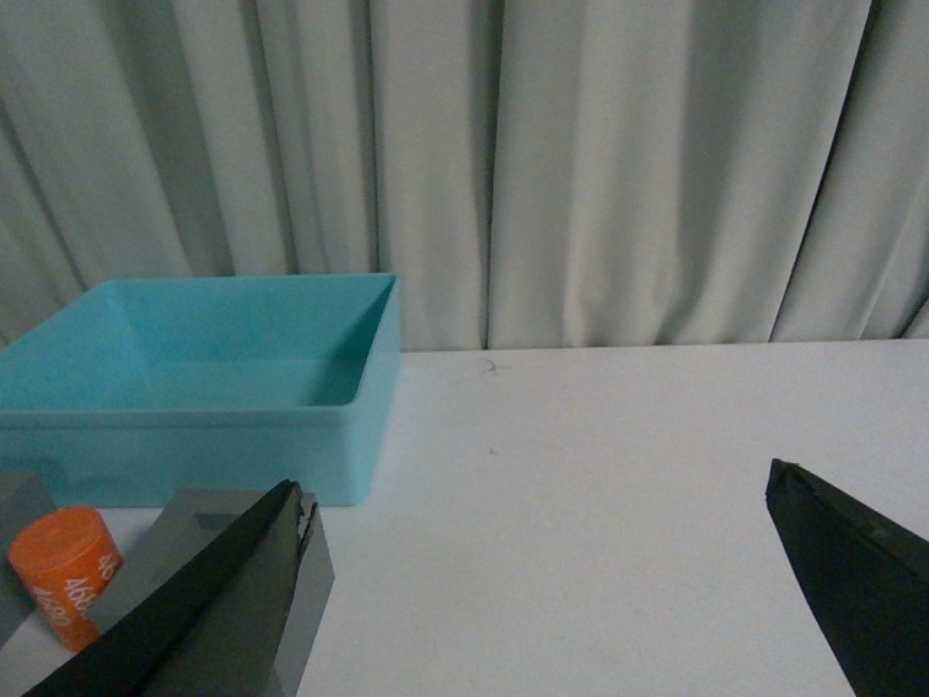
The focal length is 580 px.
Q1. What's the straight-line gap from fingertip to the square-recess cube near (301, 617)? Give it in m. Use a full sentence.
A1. Right now, the square-recess cube near (301, 617) is 0.295 meters from the gripper tips.

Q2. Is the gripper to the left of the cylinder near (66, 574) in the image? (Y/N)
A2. N

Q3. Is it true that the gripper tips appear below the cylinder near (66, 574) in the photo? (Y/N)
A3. N.

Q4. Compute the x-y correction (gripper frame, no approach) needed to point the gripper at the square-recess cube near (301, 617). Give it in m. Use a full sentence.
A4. Aligning the claw with the square-recess cube near (301, 617) in the gripper frame takes 0.106 meters to the left and 0.236 meters down.

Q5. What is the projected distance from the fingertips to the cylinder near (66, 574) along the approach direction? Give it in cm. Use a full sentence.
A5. Depth-wise, along the approach, the cylinder near (66, 574) lies in front of the fingers by 13.7 centimeters.

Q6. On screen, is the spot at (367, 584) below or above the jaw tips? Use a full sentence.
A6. In the image, the spot at (367, 584) is below the jaw tips.

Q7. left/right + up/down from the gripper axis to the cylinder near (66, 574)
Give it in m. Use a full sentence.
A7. Aligning the claw with the cylinder near (66, 574) in the end effector's frame takes 0.230 meters to the left and 0.194 meters down.

